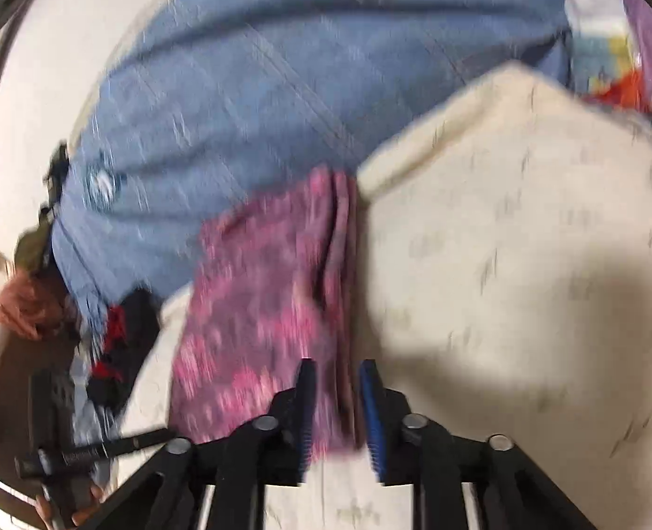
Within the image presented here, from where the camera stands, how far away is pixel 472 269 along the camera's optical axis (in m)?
0.18

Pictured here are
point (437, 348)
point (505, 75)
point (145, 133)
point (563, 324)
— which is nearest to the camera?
point (563, 324)

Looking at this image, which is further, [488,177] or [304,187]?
[304,187]

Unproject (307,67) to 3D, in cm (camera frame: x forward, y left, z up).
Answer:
(28.1, 2.2, 23.1)

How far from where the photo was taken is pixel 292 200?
32.8 centimetres

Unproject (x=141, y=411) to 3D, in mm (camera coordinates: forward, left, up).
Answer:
(382, 325, -248)

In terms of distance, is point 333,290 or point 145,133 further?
point 145,133

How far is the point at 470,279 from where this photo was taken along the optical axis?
17.7cm

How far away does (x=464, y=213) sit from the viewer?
209 mm

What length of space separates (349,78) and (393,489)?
37.2 cm

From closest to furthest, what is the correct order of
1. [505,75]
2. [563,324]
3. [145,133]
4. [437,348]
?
[563,324]
[437,348]
[505,75]
[145,133]

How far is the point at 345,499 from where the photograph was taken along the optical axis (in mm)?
131

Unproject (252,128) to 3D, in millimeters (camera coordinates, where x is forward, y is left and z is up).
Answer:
(329, 92, 173)

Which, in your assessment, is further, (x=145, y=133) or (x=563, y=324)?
(x=145, y=133)

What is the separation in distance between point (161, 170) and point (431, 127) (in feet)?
1.26

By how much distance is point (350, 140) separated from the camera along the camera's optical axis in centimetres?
31.6

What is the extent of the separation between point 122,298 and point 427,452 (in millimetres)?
677

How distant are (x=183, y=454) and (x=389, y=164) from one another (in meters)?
0.31

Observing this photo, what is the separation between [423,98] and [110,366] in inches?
29.66

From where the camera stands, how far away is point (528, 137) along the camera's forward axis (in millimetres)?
203

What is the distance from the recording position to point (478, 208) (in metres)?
0.20

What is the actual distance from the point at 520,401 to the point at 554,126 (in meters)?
0.25

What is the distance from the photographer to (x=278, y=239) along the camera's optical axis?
0.29 m
